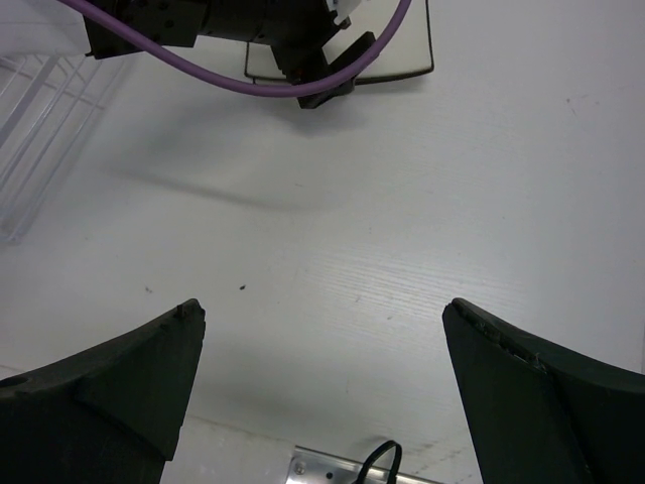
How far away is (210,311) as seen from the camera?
0.431 metres

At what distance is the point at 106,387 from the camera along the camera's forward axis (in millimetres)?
83

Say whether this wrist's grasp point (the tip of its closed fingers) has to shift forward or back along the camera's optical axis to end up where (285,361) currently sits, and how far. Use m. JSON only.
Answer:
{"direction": "forward", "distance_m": 0.269}

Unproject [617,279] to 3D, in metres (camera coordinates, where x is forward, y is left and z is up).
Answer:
(0.425, -0.314, -0.038)

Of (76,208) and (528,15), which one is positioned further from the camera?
(528,15)

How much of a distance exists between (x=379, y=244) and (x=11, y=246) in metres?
0.422

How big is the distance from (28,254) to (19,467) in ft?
1.600

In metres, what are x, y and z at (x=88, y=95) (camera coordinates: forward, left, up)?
(0.488, 0.298, 0.186)

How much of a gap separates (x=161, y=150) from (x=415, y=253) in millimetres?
321

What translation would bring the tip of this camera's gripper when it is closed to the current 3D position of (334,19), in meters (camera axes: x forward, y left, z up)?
(0.188, -0.008, 0.216)

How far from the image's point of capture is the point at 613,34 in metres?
0.484

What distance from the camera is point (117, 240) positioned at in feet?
1.476

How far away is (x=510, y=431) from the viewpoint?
0.095 meters

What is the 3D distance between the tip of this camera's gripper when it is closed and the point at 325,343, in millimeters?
283

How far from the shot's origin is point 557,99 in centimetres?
46.9

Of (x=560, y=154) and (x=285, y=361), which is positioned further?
(x=560, y=154)

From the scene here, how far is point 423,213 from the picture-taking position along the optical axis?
446mm

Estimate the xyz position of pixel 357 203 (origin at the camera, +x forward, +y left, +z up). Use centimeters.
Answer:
(45.1, -3.4, 4.7)

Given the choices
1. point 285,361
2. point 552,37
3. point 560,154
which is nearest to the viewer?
point 285,361

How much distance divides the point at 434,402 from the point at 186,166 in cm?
38.0

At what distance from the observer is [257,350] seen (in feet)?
1.380

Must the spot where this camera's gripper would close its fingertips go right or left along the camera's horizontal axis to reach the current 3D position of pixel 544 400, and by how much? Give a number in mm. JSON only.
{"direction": "right", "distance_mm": 46}

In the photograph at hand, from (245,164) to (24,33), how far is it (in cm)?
25.0

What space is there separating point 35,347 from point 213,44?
1.345 feet

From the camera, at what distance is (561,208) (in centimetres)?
44.3

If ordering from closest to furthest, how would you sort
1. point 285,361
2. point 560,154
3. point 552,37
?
point 285,361 < point 560,154 < point 552,37
